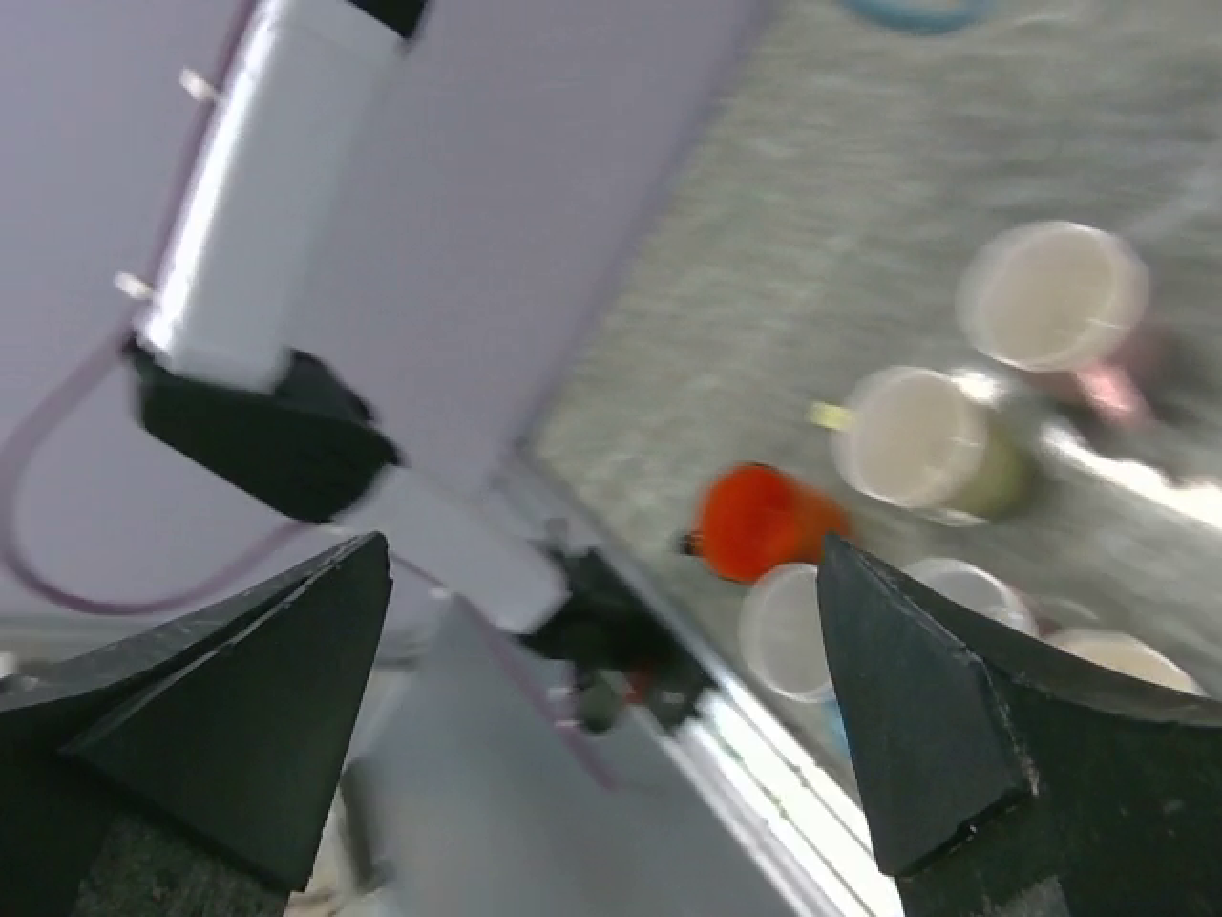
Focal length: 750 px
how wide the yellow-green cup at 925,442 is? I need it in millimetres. 76 millimetres
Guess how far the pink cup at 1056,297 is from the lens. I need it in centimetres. 45.3 centimetres
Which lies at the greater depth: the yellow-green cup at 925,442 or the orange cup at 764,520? The orange cup
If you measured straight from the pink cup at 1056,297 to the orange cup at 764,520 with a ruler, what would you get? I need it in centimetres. 24.5 centimetres
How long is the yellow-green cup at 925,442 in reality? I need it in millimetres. 129 millimetres
